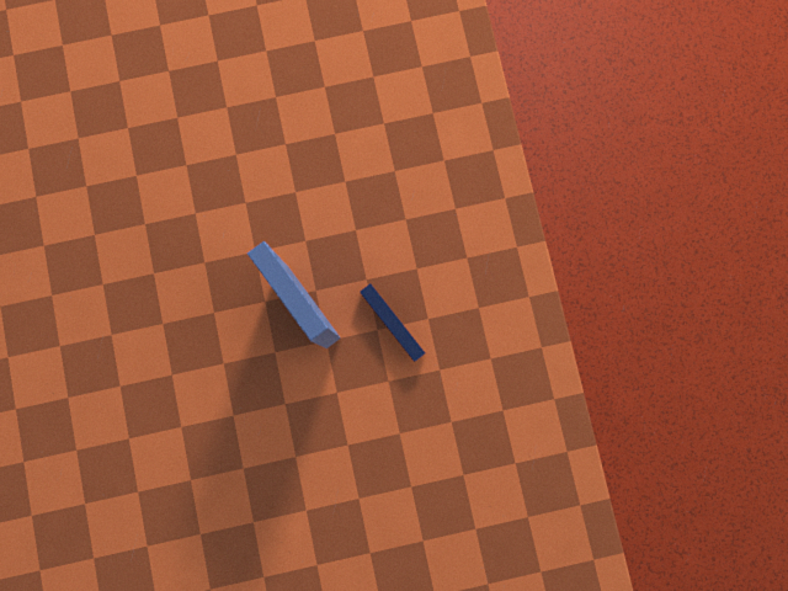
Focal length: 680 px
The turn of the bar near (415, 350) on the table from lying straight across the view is 52°.
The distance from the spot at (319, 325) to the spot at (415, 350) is 0.130m.
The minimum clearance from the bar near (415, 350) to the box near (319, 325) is 0.039m.
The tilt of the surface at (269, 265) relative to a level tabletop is 0°.
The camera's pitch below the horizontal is 83°.
